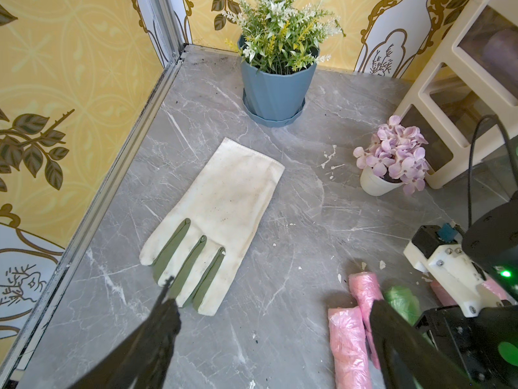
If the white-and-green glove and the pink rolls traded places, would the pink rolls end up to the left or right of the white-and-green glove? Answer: left
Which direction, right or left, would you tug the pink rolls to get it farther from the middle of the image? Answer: right
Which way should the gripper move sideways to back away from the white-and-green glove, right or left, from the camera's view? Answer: right
